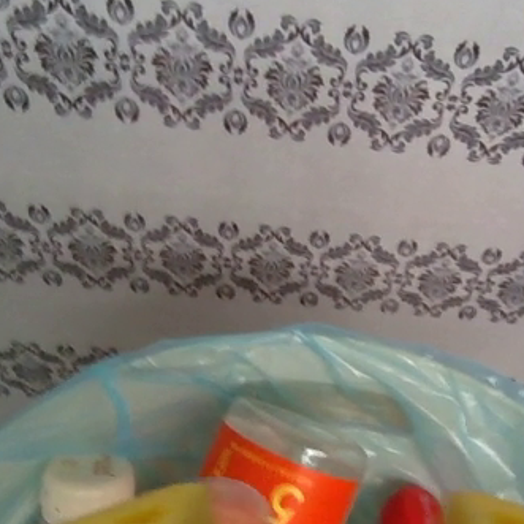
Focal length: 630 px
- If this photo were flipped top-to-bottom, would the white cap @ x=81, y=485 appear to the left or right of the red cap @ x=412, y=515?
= left
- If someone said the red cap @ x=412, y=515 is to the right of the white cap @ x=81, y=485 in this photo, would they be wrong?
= no
